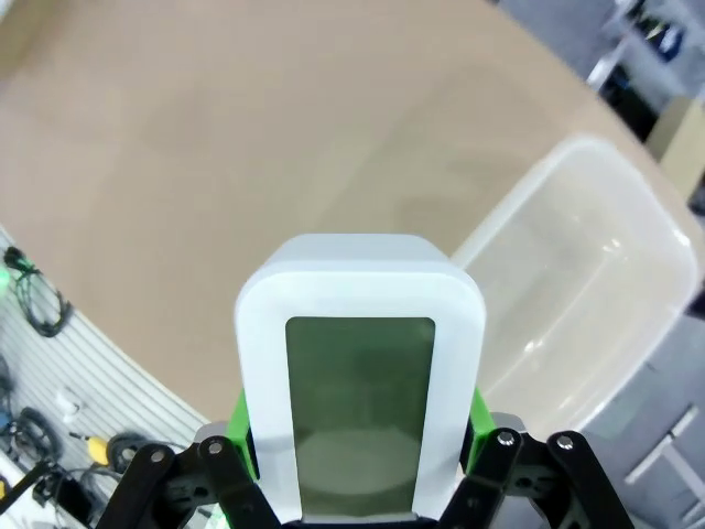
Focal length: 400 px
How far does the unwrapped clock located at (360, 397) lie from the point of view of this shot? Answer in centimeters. 10.3 cm
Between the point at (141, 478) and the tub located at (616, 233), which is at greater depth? the tub located at (616, 233)
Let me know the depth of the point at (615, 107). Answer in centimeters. 106.4 cm
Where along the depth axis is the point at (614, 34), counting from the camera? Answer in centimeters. 102.5 cm
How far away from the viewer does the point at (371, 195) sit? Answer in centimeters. 39.2 cm
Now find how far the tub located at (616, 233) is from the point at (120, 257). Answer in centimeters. 57.1 cm
